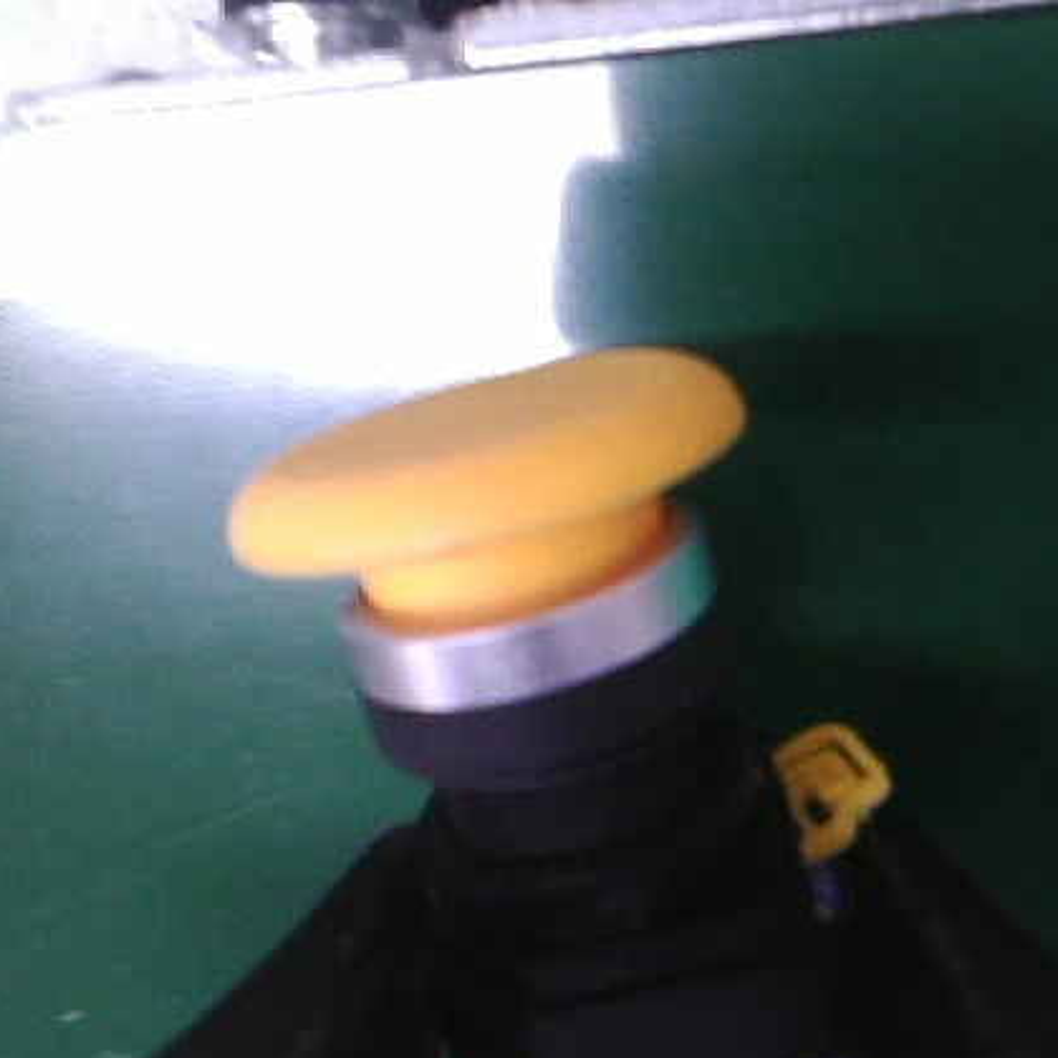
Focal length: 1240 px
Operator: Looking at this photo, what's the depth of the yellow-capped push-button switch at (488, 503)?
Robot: It's about 8.4 centimetres away.
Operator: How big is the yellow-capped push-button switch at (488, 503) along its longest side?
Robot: Best guess, 3.7 centimetres.
